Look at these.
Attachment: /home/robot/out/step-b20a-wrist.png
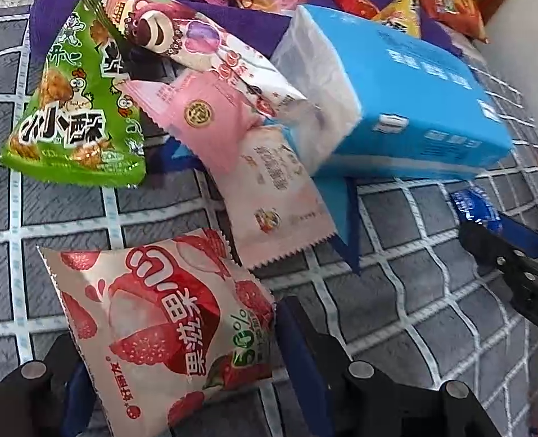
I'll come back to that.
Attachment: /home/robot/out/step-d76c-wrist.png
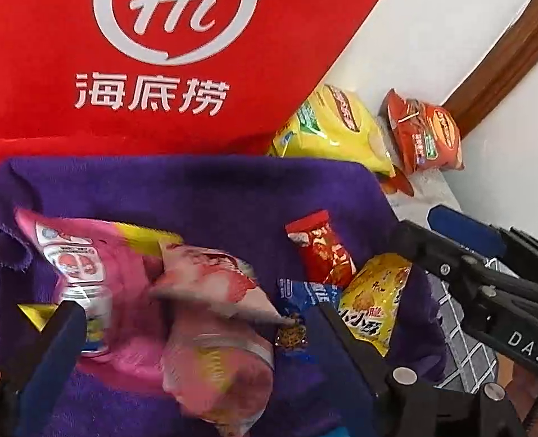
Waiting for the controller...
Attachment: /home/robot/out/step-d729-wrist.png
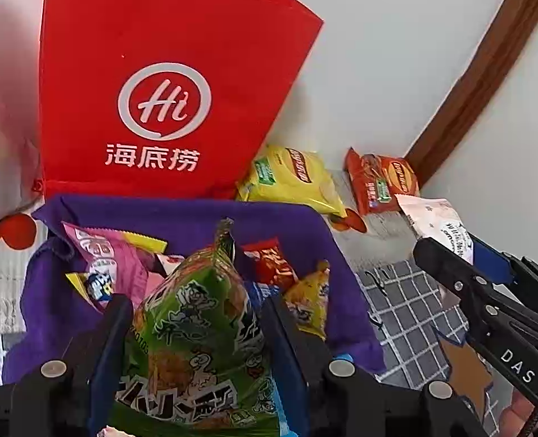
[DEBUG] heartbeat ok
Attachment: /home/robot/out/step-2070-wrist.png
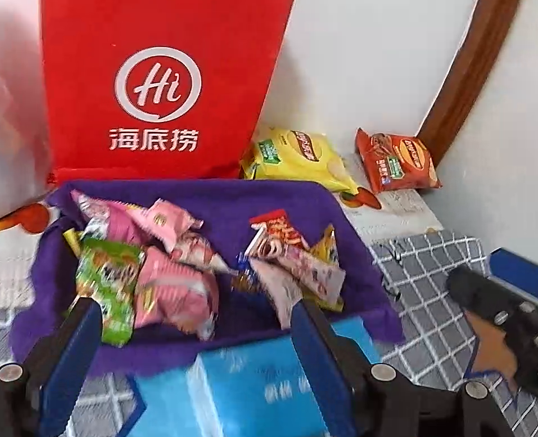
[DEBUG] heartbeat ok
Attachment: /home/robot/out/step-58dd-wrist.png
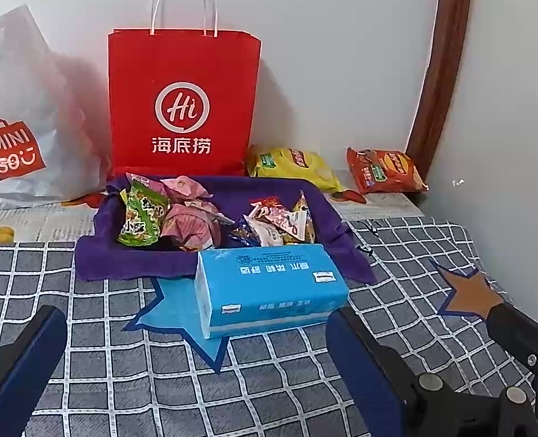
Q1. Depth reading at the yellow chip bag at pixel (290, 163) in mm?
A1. 656

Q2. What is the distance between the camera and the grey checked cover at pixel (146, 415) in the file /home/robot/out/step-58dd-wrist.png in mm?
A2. 252

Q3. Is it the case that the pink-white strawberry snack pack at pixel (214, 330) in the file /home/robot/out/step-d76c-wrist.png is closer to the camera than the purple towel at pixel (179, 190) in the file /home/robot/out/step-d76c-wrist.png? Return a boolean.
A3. true

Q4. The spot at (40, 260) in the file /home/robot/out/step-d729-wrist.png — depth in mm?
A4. 254

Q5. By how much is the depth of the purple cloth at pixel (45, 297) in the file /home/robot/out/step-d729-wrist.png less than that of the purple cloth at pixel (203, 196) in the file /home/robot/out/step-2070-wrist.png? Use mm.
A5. 172

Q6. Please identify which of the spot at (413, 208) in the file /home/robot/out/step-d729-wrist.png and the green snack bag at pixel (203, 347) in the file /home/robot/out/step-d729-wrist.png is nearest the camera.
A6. green snack bag at pixel (203, 347) in the file /home/robot/out/step-d729-wrist.png

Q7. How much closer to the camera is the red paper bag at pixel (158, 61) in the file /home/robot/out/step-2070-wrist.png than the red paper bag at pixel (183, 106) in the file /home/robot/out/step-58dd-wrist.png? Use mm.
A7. 217

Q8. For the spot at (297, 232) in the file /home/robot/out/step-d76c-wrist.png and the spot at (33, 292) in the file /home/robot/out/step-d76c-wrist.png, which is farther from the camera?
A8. spot at (297, 232) in the file /home/robot/out/step-d76c-wrist.png

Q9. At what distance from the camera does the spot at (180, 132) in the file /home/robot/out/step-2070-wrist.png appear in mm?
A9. 353

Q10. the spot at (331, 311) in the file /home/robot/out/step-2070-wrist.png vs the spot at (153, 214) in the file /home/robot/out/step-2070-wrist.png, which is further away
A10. spot at (331, 311) in the file /home/robot/out/step-2070-wrist.png

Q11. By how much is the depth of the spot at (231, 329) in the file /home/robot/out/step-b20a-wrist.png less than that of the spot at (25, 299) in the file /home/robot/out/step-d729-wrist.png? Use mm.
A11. 132

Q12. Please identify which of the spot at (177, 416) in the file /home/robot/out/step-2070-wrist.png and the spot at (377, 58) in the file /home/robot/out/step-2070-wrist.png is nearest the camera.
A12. spot at (177, 416) in the file /home/robot/out/step-2070-wrist.png

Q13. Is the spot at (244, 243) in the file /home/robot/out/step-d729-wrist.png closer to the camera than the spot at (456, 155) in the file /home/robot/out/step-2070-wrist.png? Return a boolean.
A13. true

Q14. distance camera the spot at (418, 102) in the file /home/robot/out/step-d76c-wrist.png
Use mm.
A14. 491

